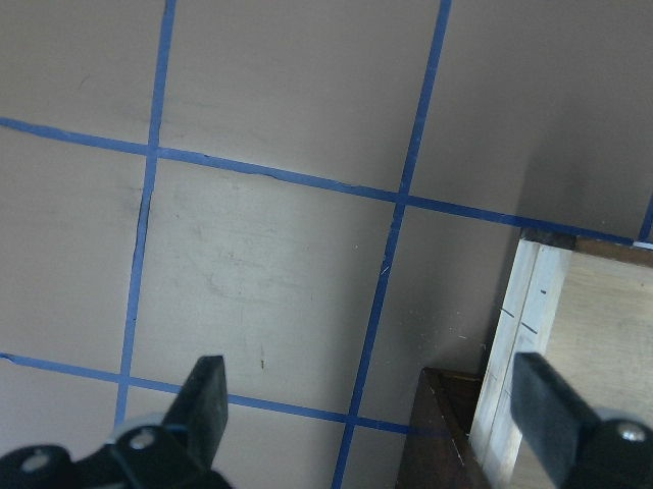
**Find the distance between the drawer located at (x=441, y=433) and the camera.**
393 millimeters

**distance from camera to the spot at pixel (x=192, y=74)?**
431 millimeters

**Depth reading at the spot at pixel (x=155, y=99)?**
434 millimeters

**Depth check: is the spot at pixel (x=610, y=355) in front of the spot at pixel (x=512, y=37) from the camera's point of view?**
yes

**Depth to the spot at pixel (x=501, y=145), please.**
444 millimeters

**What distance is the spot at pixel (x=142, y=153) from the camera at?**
443 millimeters

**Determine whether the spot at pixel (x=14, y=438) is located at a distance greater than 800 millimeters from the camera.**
no

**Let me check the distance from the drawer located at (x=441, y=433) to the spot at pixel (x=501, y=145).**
263 millimeters

